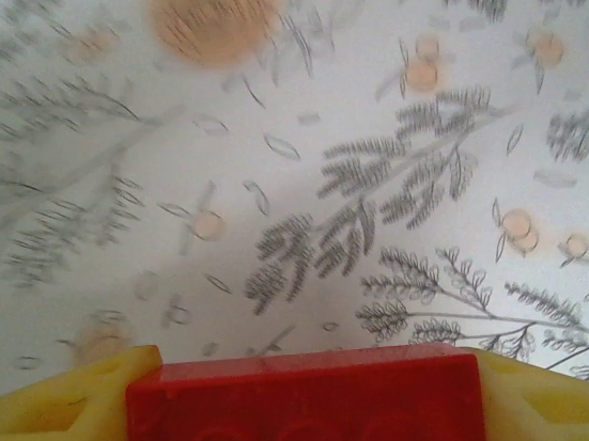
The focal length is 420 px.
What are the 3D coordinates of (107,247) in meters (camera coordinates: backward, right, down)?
(-0.129, -0.058, 0.008)

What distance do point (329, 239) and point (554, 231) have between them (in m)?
0.073

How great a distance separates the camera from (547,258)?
5.16 inches

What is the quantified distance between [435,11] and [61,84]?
0.440 feet

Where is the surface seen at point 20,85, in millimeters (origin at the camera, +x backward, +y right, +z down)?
(-140, -92, -45)

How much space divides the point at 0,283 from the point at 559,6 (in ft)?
0.700

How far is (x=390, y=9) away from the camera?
14.9 cm

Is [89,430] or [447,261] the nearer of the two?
[89,430]

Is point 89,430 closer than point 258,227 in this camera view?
Yes

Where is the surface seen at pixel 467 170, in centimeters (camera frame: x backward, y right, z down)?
(-13.7, 5.7, -1.7)

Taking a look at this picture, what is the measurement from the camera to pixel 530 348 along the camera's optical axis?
12.5 centimetres

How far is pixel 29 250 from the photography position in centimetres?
12.9

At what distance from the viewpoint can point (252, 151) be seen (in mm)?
137

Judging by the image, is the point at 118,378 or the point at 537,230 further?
the point at 537,230

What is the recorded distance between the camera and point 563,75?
14.5 centimetres

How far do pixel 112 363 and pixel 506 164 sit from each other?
0.424 feet

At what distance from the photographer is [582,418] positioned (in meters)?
0.062

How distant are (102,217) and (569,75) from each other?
0.167 metres

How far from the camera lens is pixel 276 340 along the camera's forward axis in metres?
0.124

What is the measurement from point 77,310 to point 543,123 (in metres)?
0.164

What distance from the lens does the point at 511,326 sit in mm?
126
